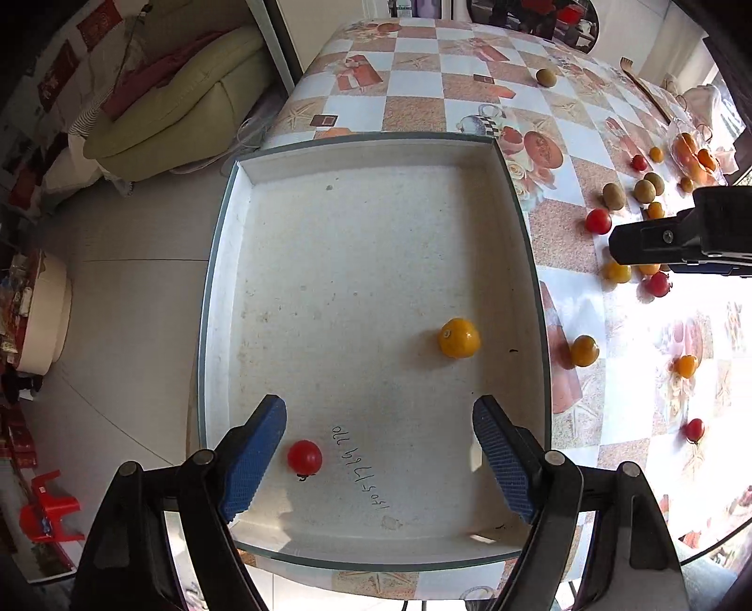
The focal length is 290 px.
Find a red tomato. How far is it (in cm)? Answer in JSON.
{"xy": [304, 456], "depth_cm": 15.3}
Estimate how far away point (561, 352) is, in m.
0.174
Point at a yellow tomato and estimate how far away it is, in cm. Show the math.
Position in the image: (458, 336)
Edge pixels: (444, 324), (474, 354)
Apparent size = √((474 - 444)² + (354 - 324)²) = 42 px
Actual size ≈ 2.5 cm
Distance from the camera = focal length · actual size / apparent size = 290 · 2.5 / 42 = 17.3 cm
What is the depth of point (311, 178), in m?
0.218
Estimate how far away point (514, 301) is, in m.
0.181
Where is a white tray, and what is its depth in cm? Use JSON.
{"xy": [376, 155], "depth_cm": 20.4}
